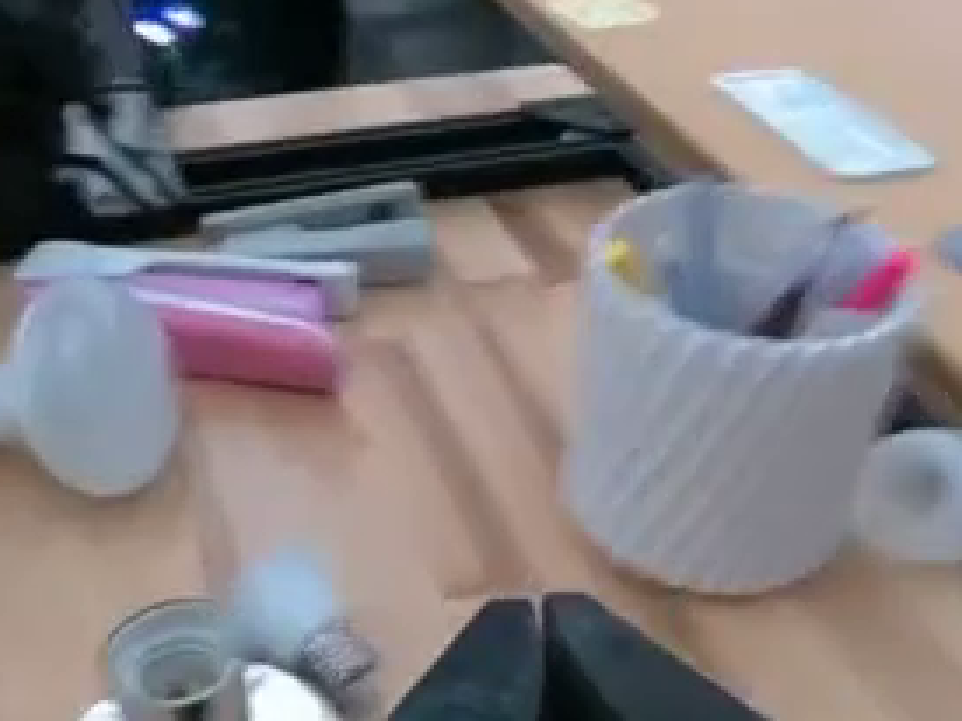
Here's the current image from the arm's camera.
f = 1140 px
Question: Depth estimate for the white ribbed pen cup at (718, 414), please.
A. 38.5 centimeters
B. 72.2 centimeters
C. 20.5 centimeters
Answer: A

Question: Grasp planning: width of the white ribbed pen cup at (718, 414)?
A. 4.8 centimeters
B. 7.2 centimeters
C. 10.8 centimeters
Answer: C

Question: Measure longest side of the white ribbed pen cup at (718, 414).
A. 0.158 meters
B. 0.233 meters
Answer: A

